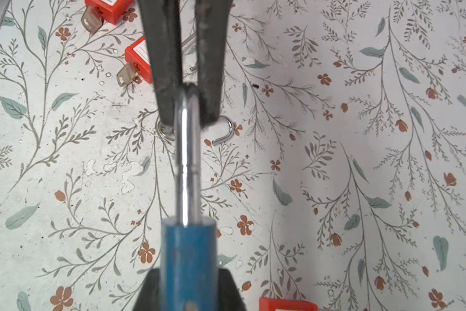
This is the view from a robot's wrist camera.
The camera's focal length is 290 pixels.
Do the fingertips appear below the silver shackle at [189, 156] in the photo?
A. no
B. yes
B
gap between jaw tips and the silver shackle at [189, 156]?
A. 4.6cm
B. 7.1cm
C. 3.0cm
A
